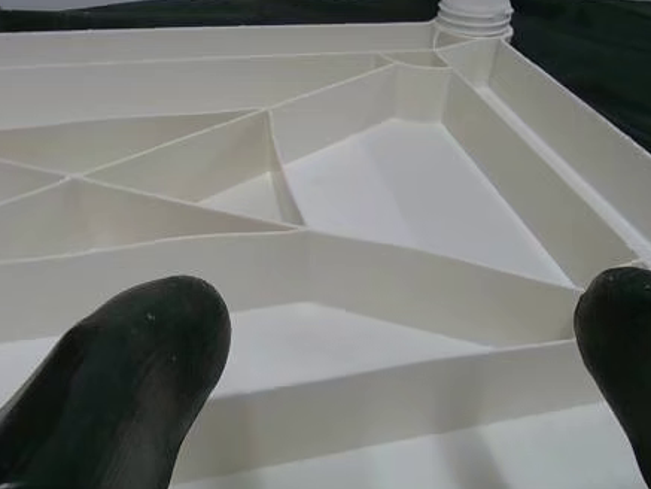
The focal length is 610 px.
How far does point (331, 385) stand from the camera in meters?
0.148

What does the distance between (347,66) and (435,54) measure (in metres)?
0.051

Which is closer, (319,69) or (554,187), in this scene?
(554,187)

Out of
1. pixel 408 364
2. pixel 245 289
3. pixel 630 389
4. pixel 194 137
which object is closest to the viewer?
pixel 630 389

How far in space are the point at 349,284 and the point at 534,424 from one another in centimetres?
7.3

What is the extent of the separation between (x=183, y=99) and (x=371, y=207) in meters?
0.118

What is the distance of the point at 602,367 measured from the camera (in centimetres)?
9.2

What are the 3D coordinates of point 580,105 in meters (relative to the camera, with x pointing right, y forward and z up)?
(0.125, 0.295, 0.069)

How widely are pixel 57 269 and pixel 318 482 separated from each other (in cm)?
10.4

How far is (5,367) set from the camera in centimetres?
18.4

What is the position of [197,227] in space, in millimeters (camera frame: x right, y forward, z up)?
(-45, 217, 6)

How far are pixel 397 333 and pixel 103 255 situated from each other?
0.318 ft

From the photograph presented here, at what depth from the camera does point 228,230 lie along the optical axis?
0.213m

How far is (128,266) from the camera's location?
194 millimetres

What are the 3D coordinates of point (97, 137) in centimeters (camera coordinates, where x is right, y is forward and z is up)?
(-9.7, 26.3, 4.5)

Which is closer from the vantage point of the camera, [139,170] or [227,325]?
[227,325]

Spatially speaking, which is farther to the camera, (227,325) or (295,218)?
(295,218)

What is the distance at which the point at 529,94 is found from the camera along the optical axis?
32.8 cm

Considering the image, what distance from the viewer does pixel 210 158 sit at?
0.256m

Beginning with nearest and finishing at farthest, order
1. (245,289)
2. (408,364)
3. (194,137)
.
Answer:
(408,364)
(245,289)
(194,137)

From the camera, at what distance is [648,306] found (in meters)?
0.080

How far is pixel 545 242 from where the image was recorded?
0.242m

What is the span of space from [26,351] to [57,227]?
0.154 feet
